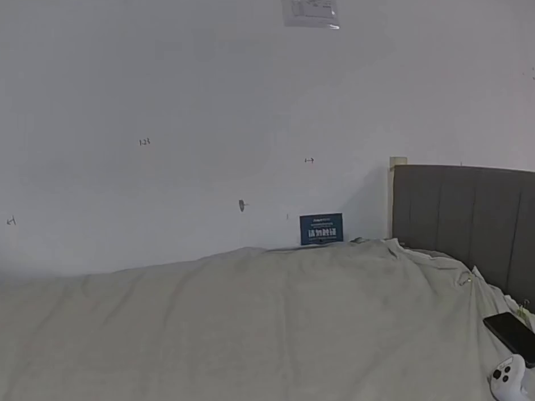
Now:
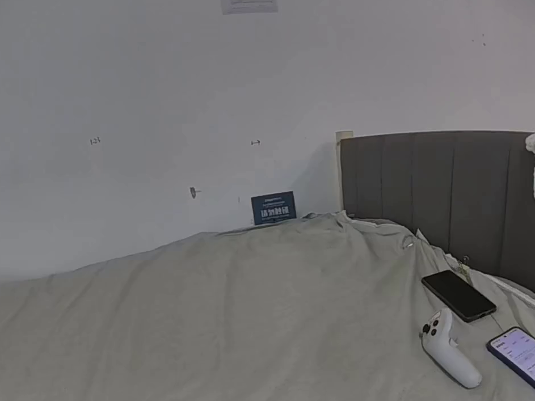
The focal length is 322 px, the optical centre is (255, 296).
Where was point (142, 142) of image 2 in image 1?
[193, 148]
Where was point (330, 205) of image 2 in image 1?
[378, 231]
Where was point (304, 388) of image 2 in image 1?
out of view
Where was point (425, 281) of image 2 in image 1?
[487, 322]
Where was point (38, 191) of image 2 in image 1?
[80, 188]
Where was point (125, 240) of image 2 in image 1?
[167, 247]
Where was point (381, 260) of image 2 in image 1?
[441, 296]
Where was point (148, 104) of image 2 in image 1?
[203, 110]
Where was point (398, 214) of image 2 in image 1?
[453, 248]
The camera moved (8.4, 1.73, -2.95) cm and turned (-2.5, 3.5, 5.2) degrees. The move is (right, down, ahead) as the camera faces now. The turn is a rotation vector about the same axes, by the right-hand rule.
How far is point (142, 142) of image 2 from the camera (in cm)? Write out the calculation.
In image 1: (193, 148)
Lens distortion: too large to triangulate
Estimated depth: about 108.0 cm
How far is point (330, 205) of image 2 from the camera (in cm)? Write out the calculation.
In image 1: (378, 231)
Lens distortion: too large to triangulate
Estimated depth: about 131.9 cm
